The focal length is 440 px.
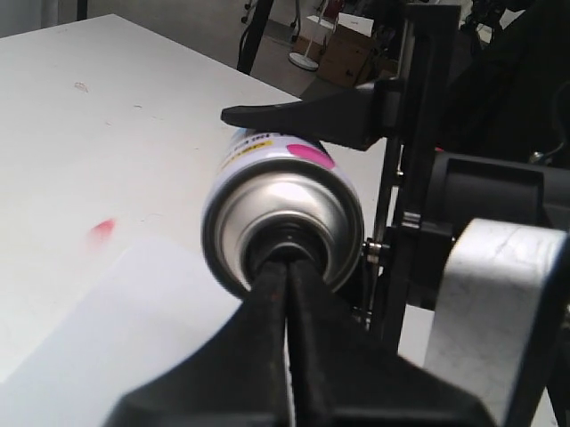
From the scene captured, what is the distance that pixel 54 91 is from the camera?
515 mm

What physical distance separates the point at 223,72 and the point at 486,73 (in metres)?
1.170

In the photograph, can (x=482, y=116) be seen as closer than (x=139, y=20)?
Yes

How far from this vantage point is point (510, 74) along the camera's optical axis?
150.0 cm

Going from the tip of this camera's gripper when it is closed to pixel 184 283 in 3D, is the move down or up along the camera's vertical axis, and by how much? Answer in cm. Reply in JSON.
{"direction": "down", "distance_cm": 4.0}

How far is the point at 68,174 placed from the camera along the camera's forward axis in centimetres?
40.9

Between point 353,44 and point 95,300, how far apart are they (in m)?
3.289

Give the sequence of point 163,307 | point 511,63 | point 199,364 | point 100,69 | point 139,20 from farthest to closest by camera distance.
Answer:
point 139,20, point 511,63, point 100,69, point 163,307, point 199,364

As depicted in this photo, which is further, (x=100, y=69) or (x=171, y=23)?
(x=171, y=23)

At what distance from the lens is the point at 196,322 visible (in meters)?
0.328

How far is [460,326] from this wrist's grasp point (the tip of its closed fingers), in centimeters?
4.6

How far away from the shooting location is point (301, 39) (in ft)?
11.693

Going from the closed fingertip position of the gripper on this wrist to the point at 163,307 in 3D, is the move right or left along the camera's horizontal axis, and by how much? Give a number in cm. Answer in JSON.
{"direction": "left", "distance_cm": 9.1}

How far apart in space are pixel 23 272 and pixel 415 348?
1.042 ft

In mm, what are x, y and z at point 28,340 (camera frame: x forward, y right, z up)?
(276, -158, -91)

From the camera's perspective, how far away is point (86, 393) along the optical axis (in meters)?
0.262

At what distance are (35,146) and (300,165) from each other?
0.371 meters

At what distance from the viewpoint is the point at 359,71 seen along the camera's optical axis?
3385mm

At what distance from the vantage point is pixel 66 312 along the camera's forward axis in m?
0.299

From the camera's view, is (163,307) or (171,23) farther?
(171,23)

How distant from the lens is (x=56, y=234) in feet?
1.147

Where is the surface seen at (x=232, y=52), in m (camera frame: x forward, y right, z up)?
(3.018, -0.346, 0.967)

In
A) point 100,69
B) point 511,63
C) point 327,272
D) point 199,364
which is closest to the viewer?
point 199,364

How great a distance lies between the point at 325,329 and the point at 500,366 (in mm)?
65

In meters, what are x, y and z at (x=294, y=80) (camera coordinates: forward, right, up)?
(3.192, 0.080, 0.825)

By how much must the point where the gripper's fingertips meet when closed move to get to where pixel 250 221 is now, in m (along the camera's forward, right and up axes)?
(0.024, -0.012, 0.023)

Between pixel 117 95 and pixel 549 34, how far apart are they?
1.353m
